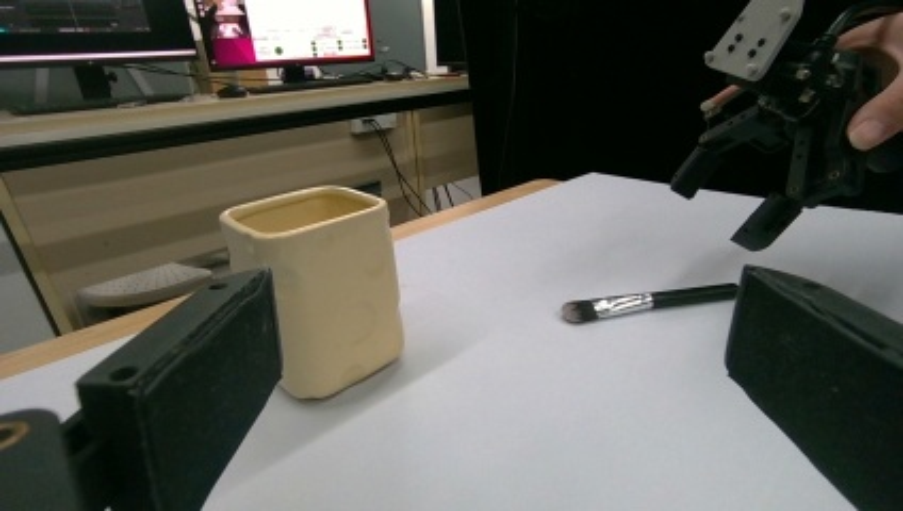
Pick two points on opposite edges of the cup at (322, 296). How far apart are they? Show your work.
Actual span: about 13.1 cm
Endpoints: (298, 192), (344, 387)
Span in pixels = sqrt((344 - 298)^2 + (387 - 192)^2) = 200 px
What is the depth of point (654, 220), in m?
0.527
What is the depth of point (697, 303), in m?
0.353
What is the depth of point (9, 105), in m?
1.601
